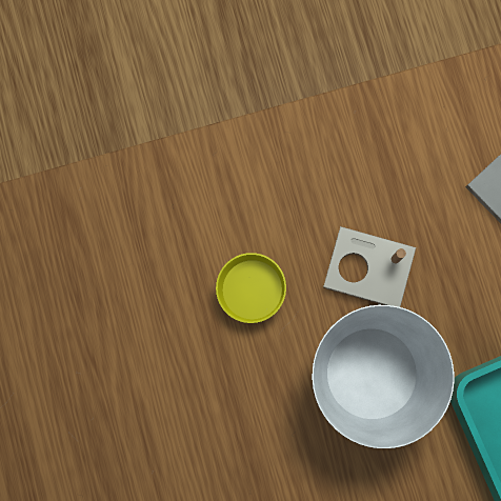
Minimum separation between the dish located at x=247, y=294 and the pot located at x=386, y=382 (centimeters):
6.0cm
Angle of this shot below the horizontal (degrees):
81°
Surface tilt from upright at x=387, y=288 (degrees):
90°
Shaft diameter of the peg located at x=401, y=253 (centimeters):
0.9cm
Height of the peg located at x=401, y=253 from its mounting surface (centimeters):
4.4cm
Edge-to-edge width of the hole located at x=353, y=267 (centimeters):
3.0cm
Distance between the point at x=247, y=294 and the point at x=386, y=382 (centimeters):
16.6cm
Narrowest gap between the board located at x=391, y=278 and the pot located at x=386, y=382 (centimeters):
2.2cm
